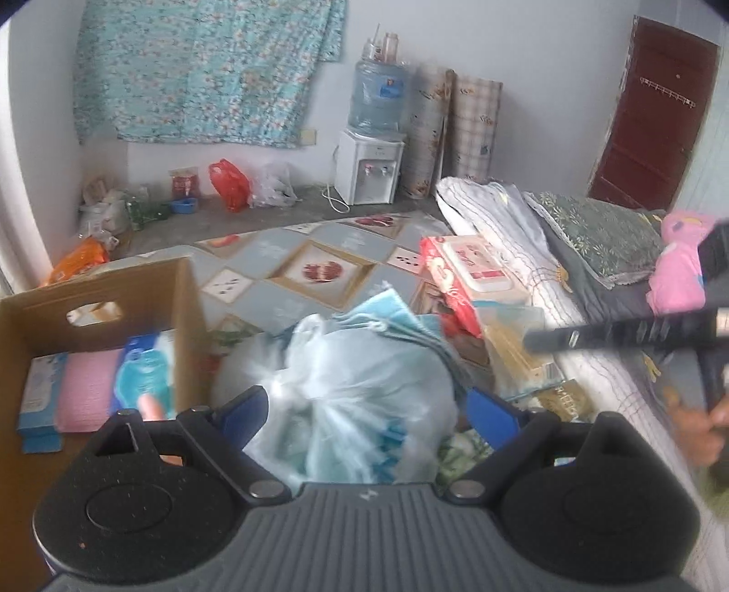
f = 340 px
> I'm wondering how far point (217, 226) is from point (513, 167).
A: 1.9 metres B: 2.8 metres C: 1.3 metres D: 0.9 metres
A
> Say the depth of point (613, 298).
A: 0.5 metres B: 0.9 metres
A
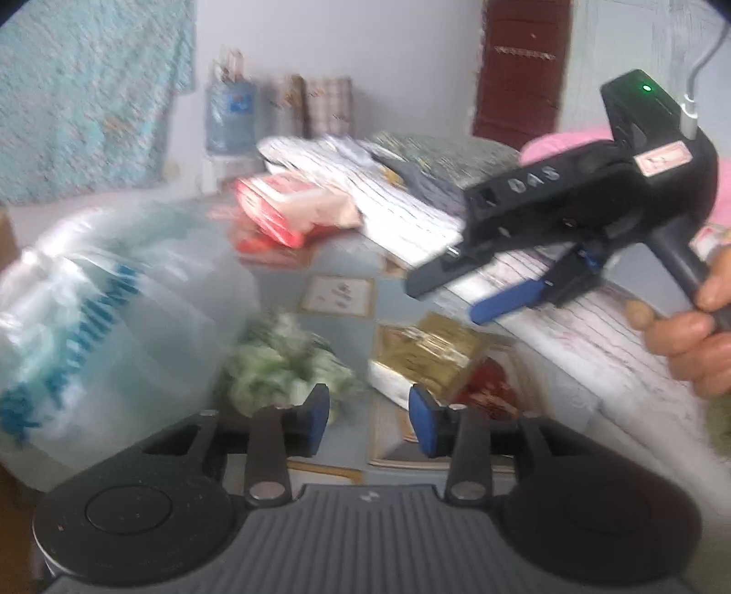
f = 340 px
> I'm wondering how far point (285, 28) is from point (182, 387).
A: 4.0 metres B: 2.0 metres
B
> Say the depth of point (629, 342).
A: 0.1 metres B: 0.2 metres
B
